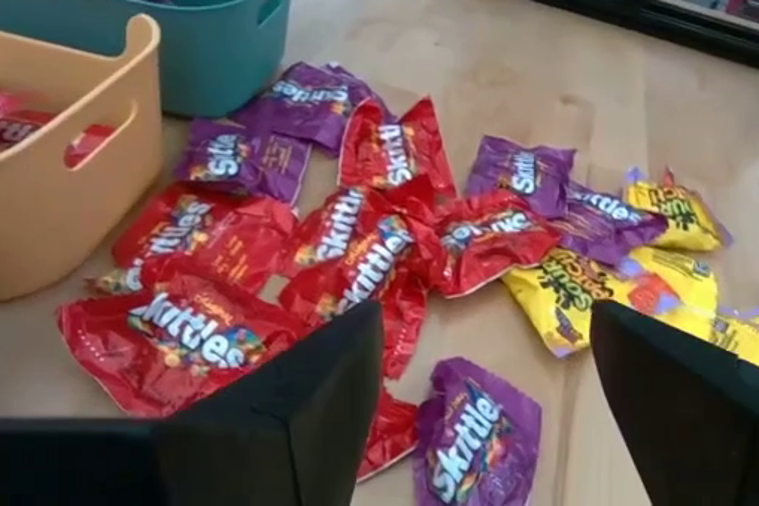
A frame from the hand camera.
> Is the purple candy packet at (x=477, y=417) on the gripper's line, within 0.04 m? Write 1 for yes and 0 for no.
0
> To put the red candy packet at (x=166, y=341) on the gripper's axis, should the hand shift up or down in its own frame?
down
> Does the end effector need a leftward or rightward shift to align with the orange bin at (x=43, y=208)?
left
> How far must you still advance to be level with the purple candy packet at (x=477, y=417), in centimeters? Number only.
6.2
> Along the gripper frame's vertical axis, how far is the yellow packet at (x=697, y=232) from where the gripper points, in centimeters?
down 4.2
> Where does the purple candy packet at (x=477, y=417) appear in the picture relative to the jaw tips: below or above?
below
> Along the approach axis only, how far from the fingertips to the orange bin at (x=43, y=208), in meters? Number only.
0.076
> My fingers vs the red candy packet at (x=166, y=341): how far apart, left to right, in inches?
left 4.8
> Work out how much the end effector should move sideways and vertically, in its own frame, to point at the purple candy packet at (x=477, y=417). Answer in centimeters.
right 0.3; down 7.7
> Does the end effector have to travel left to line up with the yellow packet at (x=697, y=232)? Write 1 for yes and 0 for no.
0
